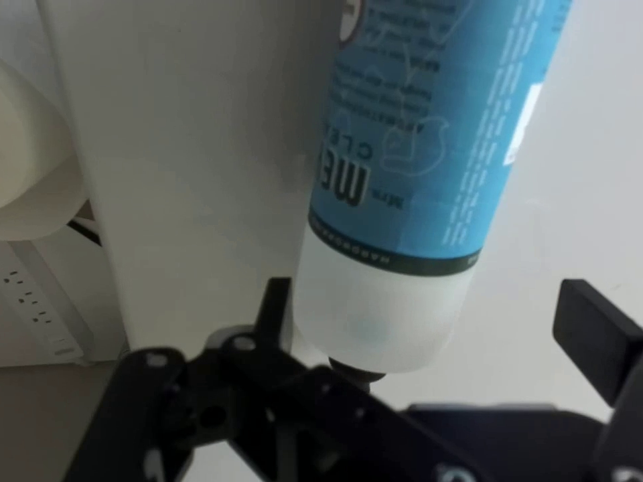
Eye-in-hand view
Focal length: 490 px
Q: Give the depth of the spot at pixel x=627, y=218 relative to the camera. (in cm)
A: About 21.1 cm.
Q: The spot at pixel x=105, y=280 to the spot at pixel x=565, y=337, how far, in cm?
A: About 53.9 cm apart.
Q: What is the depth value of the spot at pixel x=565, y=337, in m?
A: Approximately 0.152 m.
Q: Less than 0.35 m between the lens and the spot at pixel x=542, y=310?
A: yes
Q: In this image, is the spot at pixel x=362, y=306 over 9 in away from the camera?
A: no
